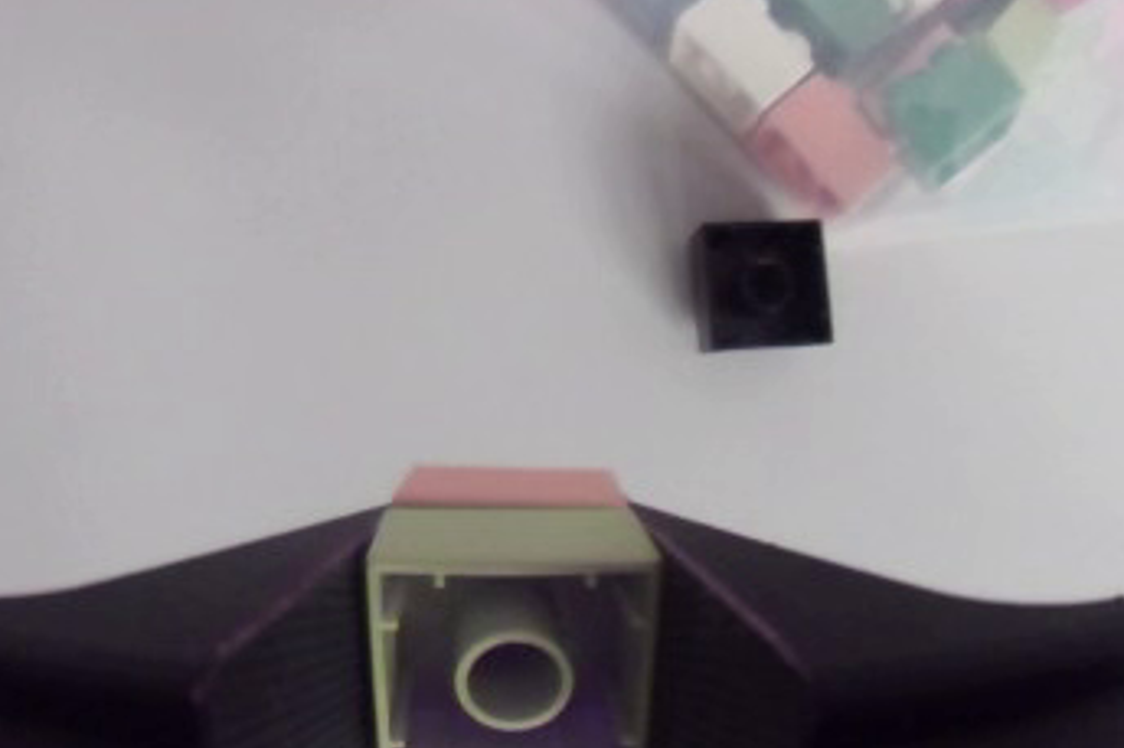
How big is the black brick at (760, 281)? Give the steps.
True size ~ 3.1 cm
Edge pixels: (756, 223), (765, 347)
Apparent size = sqrt((765 - 756)**2 + (347 - 223)**2) = 124 px
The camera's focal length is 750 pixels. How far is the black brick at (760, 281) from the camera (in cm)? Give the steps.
Depth = focal length * true size / apparent size = 750 * 3.1 / 124 = 18.8 cm
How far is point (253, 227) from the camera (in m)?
0.206
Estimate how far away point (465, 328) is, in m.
0.200
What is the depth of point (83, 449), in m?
0.203
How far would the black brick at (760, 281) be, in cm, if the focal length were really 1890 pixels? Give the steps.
Depth = focal length * true size / apparent size = 1890 * 3.1 / 124 = 47.2 cm
